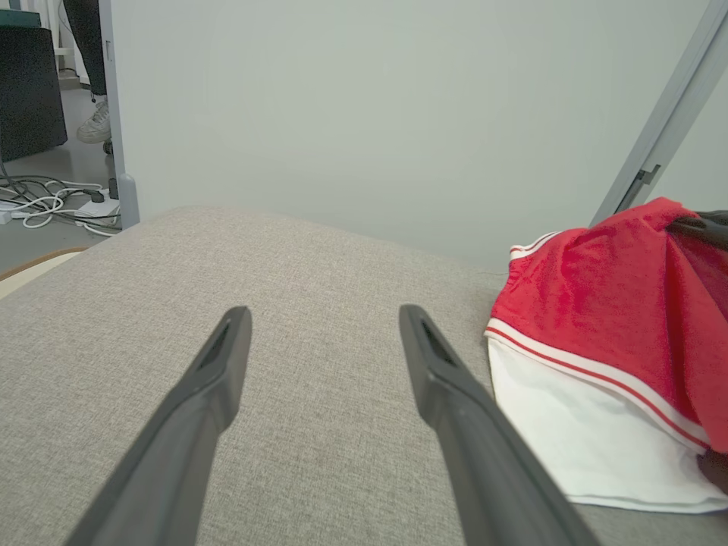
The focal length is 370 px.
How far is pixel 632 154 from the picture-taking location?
2.065 feet

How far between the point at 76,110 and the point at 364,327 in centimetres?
215.5

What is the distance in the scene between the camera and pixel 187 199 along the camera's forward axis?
0.793 m

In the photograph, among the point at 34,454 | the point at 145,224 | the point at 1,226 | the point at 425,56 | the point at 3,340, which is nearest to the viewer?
the point at 34,454

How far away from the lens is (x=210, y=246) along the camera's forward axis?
36.5 cm

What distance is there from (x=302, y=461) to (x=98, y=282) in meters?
0.227

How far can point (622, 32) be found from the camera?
551mm

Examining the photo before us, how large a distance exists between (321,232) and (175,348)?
0.252 metres

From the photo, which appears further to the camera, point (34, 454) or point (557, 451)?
point (557, 451)

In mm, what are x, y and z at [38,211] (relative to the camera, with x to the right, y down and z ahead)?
(-952, -178, 1002)

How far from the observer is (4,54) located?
1063 mm

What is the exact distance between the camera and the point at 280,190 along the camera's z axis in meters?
0.752

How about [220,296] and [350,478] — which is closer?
[350,478]

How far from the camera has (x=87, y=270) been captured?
303 mm

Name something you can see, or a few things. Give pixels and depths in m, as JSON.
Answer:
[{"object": "dark PC tower", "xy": [1, 84], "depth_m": 1.090}]

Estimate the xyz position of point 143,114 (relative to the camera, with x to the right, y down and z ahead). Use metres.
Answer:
(-0.447, -0.324, 0.717)

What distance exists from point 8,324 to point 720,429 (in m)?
0.469

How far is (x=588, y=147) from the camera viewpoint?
0.633m
